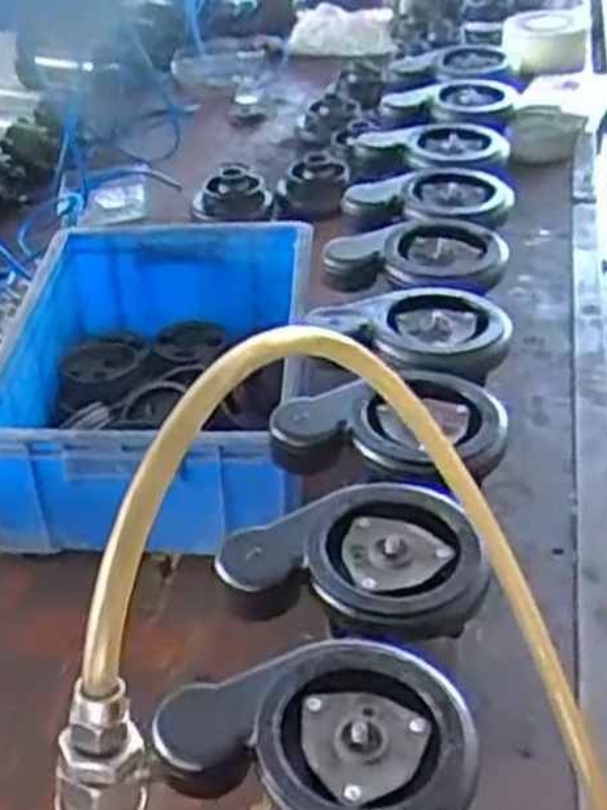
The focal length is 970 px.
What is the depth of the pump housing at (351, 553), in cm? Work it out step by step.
Opposite edges: (214, 565), (490, 565)
Physical span ≈ 18.2 cm
Span in the image = 490 - 214 = 276 px
Depth = focal length * physical span / span in the image = 970 * 18.2 / 276 = 64.0 cm
